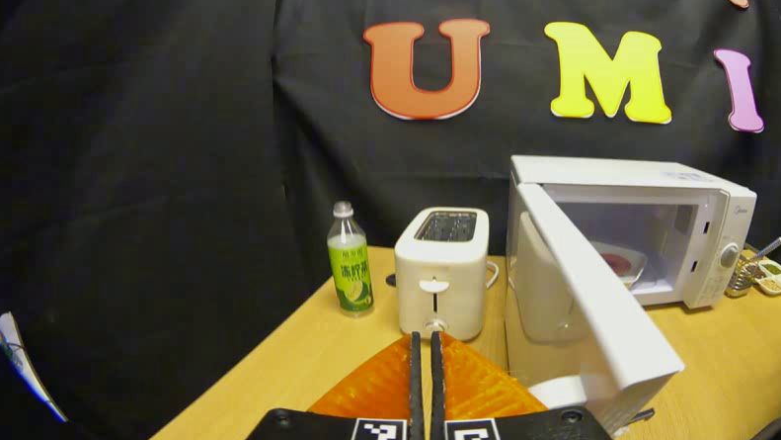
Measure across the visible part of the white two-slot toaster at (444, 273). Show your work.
True span ≈ 11.0 cm
Edge pixels: (396, 271), (486, 275)
Span in the image = √((486 − 396)² + (275 − 271)²) = 90 px
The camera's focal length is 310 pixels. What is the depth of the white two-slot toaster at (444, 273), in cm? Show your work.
Depth = focal length × true span / span in the image = 310 × 11.0 / 90 = 37.9 cm
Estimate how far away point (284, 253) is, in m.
0.744
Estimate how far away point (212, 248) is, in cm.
56.3
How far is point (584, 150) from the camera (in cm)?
69.5
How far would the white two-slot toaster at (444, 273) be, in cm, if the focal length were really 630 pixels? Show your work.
Depth = focal length × true span / span in the image = 630 × 11.0 / 90 = 77.0 cm
